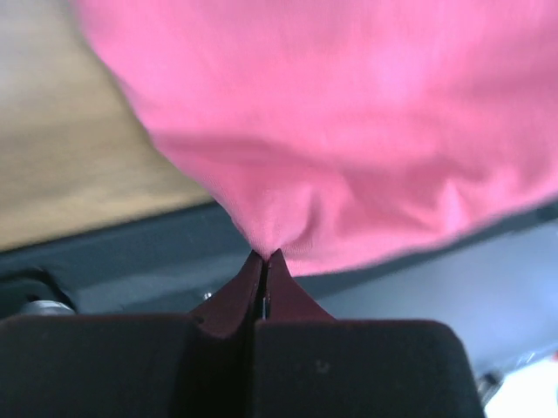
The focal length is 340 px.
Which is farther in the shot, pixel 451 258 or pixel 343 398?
pixel 451 258

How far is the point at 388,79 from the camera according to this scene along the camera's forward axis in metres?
0.17

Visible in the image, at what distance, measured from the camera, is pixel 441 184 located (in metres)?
0.17

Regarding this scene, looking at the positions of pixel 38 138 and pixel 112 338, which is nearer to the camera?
pixel 112 338

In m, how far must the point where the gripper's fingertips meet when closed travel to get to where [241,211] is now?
0.02

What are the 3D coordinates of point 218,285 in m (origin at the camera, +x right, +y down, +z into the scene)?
(-0.046, 0.053, 0.252)

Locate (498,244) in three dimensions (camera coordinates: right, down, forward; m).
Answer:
(0.232, 0.033, 0.362)

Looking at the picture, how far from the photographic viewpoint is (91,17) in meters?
0.13

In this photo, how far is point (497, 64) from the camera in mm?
184

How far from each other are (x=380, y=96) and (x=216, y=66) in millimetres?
84

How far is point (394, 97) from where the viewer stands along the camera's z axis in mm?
178

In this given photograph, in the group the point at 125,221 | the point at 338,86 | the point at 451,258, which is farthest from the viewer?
the point at 451,258

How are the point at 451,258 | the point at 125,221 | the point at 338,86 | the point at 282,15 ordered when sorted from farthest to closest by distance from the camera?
the point at 451,258 → the point at 125,221 → the point at 338,86 → the point at 282,15

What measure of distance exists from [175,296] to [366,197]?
15.4cm

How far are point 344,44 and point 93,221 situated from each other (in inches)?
6.39

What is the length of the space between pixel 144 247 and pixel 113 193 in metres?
0.04

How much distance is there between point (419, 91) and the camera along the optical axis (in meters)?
0.18

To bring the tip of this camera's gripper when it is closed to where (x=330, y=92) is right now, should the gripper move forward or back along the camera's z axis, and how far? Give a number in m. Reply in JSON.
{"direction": "forward", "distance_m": 0.020}

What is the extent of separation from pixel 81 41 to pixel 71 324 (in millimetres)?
150

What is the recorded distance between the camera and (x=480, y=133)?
0.613ft

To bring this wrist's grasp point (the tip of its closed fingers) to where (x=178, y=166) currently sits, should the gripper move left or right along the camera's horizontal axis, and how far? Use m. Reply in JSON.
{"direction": "left", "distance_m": 0.046}

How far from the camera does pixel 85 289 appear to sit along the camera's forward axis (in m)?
0.21

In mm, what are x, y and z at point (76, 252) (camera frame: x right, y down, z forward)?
(-120, 23, 198)

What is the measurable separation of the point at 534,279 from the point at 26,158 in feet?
1.83

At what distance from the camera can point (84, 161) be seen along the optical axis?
0.558 feet

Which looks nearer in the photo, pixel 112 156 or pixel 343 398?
pixel 343 398

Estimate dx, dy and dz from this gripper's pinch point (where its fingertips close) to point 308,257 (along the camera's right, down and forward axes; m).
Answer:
(0.019, 0.002, 0.008)
